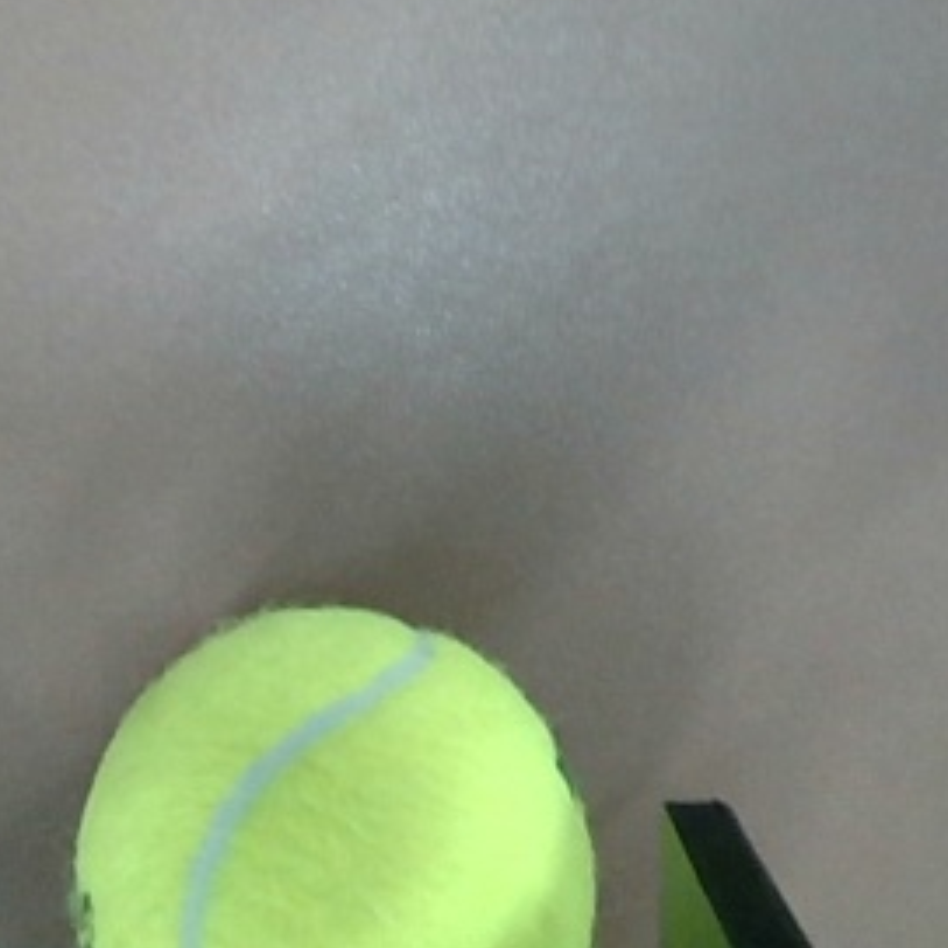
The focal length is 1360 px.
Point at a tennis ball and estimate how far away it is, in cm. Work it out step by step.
Location: (330, 872)
Endpoints: (75, 886), (596, 886)
Apparent span = 596 − 75 = 521 px
True span ≈ 6.7 cm
Distance from the camera = focal length × true span / apparent span = 1360 × 6.7 / 521 = 17.5 cm
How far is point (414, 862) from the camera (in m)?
0.162
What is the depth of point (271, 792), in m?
0.166
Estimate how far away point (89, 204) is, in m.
0.217
